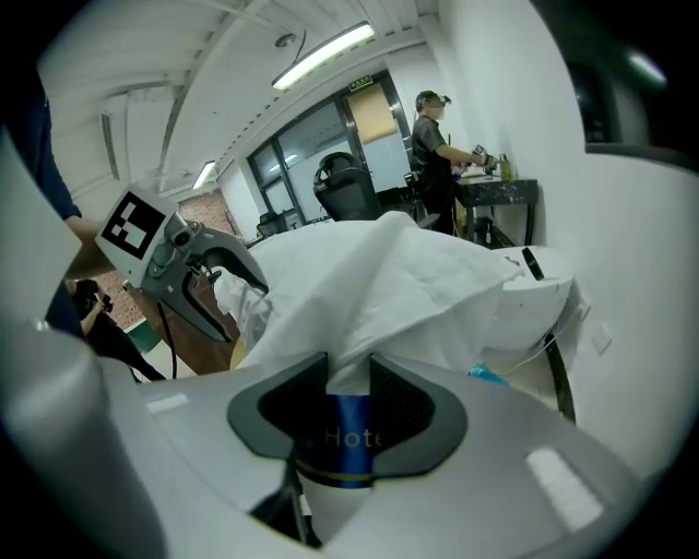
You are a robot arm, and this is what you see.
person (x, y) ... column 438, row 143
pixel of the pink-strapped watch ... not found
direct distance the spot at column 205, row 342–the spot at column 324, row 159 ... 1175 millimetres
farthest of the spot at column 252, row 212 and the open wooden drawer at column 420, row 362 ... open wooden drawer not found
